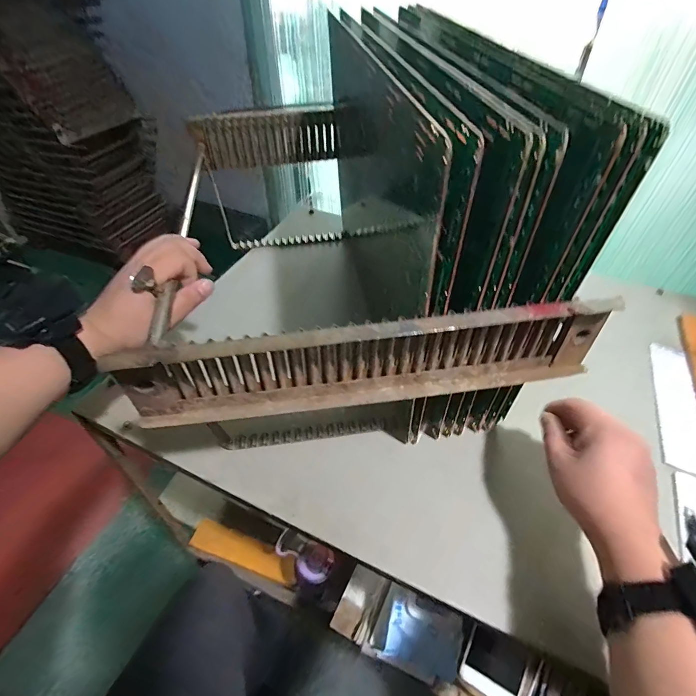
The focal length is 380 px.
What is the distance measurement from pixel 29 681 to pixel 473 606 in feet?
4.065

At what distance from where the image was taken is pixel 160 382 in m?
0.311

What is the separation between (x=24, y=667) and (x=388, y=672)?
921 mm

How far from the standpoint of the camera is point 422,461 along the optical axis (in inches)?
17.89

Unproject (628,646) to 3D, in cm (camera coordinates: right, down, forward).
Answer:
(18.1, 19.3, 24.5)

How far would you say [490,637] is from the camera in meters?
0.497

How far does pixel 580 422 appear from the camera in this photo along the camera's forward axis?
0.343m

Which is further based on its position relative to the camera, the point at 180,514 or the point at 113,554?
the point at 113,554

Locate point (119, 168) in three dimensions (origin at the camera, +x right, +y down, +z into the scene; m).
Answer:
(-1.125, -0.880, 1.887)

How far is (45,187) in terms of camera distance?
172.4 cm

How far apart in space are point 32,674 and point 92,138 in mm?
1885

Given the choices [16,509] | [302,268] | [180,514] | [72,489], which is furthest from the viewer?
[72,489]

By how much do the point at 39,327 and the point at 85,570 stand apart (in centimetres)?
115.1

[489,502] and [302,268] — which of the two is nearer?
[489,502]

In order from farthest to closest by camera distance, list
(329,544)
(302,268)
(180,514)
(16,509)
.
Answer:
(16,509) → (180,514) → (302,268) → (329,544)

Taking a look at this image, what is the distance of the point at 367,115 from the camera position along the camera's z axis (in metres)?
0.677

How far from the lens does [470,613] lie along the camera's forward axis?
34.7cm

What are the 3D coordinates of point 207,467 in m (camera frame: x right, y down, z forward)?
(-0.167, 0.143, 0.450)

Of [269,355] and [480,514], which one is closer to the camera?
[269,355]

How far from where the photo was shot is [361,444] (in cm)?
45.7

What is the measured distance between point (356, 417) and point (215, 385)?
209 millimetres

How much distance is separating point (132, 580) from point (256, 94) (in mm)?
1727

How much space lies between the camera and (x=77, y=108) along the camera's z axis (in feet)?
4.835
